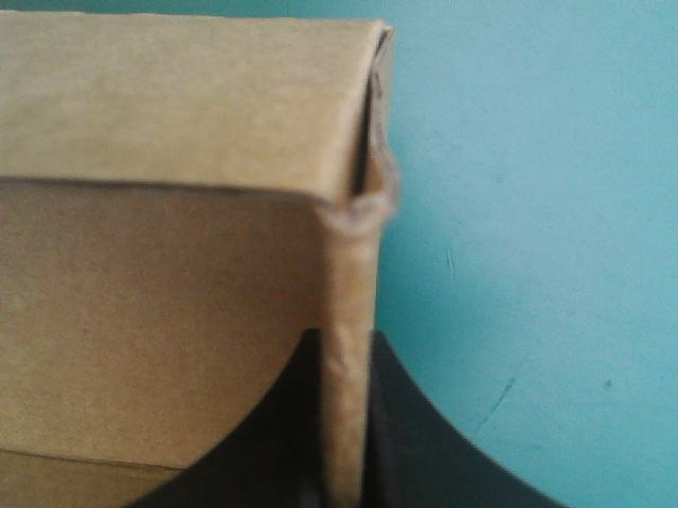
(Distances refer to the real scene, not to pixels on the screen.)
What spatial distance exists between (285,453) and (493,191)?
16.3cm

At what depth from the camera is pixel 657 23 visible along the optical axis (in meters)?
0.204

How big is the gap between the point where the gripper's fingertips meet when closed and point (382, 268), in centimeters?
9.7

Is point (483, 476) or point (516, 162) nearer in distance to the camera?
point (483, 476)

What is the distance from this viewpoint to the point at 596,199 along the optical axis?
0.678 ft

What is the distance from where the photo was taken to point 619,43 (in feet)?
0.675

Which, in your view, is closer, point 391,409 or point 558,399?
point 391,409

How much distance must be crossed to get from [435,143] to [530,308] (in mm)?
76

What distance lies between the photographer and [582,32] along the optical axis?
0.680 feet

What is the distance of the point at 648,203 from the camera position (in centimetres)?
20.4

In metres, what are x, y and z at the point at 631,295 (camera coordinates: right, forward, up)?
(0.114, 0.205, -0.026)

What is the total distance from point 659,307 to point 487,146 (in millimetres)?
90

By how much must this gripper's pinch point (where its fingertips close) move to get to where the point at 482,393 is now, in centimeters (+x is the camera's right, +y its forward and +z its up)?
(5.7, 8.9, -3.4)

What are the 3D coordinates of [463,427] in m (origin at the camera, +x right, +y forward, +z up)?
(0.051, 0.213, -0.080)

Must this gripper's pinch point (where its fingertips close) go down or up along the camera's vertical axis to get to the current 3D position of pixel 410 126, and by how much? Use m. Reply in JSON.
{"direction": "up", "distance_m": 0.075}

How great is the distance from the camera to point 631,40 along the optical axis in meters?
0.205

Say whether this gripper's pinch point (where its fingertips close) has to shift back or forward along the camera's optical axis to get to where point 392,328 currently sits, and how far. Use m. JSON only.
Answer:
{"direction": "forward", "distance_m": 0.094}

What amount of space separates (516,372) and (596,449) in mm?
42

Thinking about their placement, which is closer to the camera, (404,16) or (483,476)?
(483,476)

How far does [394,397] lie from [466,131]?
0.486ft

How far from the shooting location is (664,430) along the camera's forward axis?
0.666 ft

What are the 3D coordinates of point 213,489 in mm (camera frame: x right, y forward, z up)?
(-15, 62, -30)

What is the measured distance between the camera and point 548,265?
209 mm

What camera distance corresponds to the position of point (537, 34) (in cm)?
20.9

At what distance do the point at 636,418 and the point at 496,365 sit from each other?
0.055 meters
